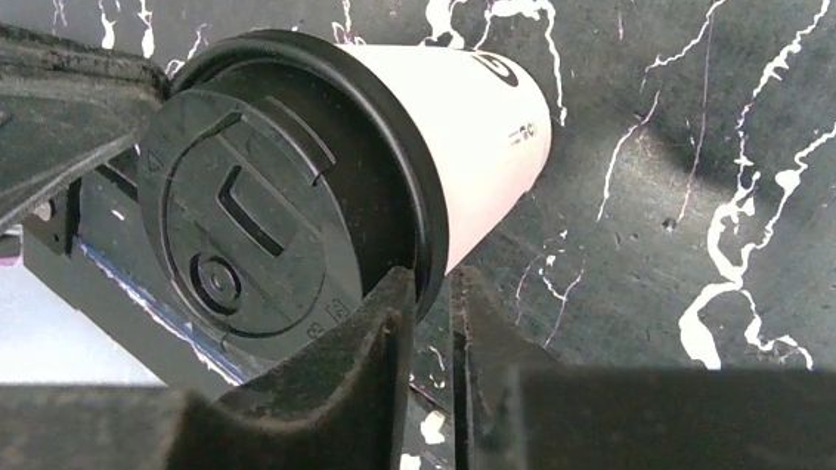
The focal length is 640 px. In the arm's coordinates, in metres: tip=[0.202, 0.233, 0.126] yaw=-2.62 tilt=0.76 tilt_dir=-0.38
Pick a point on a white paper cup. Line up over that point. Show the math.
White paper cup: pixel (467, 93)
Where the gripper would land: (464, 254)
Error right in the picture ≈ -0.017 m
Error up in the picture ≈ 0.036 m
Picture right, in the arm's axes = (cos(yaw), sin(yaw)) = (cos(-2.62), sin(-2.62)) = (-0.867, -0.498)
Picture up, in the arm's axes = (-sin(yaw), cos(yaw)) = (0.498, -0.867)
Move = error right × picture right + error up × picture up = -0.017 × (-0.867, -0.498) + 0.036 × (0.498, -0.867) = (0.033, -0.023) m
New position = tip + move = (0.202, 0.233) + (0.033, -0.023) = (0.235, 0.210) m
Distance to move = √(0.033² + (-0.023)²) = 0.040 m
Lined up to begin with (within 0.02 m)? 0.040 ≥ 0.02, so no
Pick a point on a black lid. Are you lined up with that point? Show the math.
Black lid: pixel (293, 204)
Where the gripper would land: (464, 254)
Error right in the picture ≈ -0.026 m
Error up in the picture ≈ 0.019 m
Picture right, in the arm's axes = (cos(yaw), sin(yaw)) = (cos(-2.62), sin(-2.62)) = (-0.867, -0.498)
Picture up, in the arm's axes = (-sin(yaw), cos(yaw)) = (0.498, -0.867)
Move = error right × picture right + error up × picture up = -0.026 × (-0.867, -0.498) + 0.019 × (0.498, -0.867) = (0.032, -0.004) m
New position = tip + move = (0.202, 0.233) + (0.032, -0.004) = (0.234, 0.229) m
Distance to move = √(0.032² + (-0.004)²) = 0.032 m
Lined up (within 0.02 m)? 0.032 ≥ 0.02, so no
